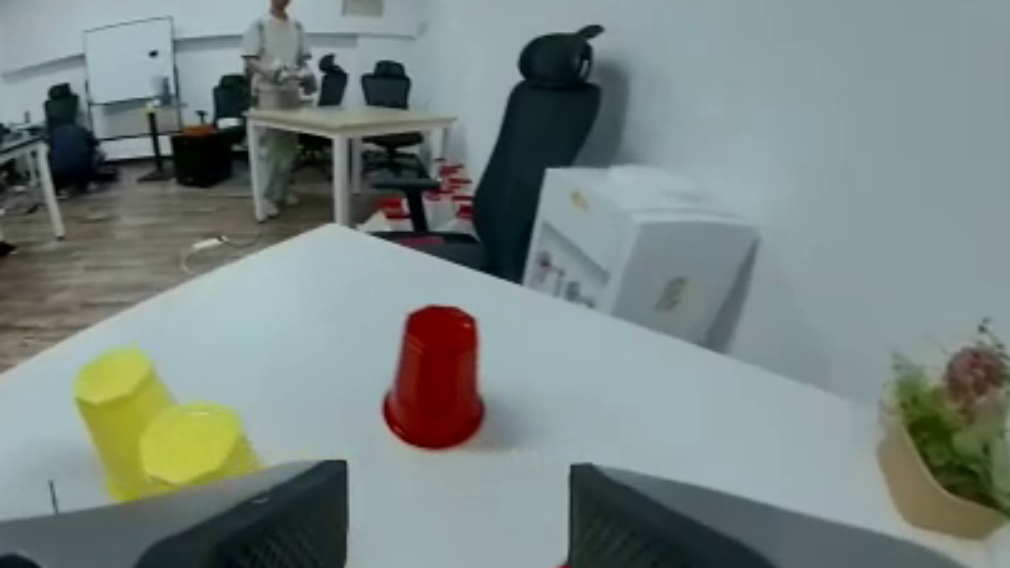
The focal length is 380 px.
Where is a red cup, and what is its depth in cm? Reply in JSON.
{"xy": [435, 403], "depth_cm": 22.8}
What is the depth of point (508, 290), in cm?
43.5
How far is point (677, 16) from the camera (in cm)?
68.5
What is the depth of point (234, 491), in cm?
6.4
